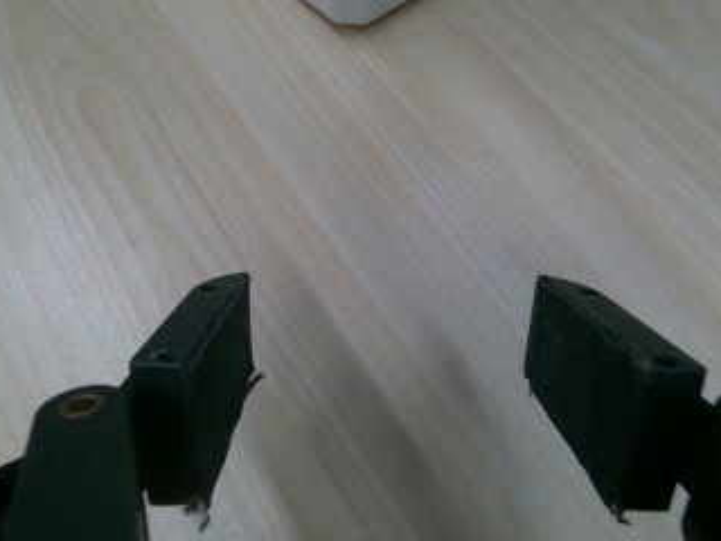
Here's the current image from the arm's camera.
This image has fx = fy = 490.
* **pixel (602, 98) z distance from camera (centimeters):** 15.6
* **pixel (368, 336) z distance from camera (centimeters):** 13.1
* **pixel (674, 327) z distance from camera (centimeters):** 13.6
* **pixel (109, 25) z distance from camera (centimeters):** 15.6
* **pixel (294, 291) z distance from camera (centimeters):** 13.4
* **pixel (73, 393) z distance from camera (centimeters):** 6.6
